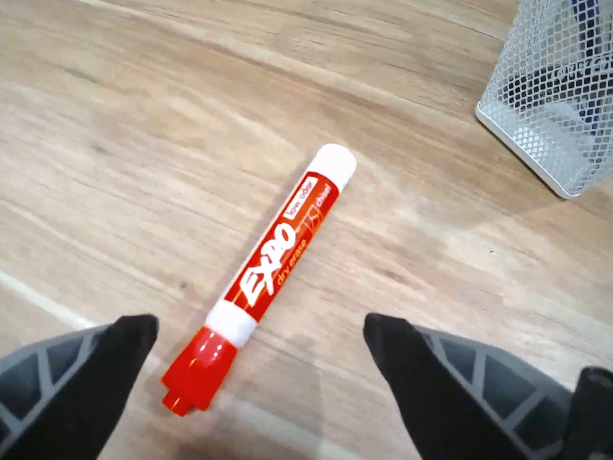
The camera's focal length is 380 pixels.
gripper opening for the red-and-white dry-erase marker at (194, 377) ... 1.6 centimetres
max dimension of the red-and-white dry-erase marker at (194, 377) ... 12.2 centimetres
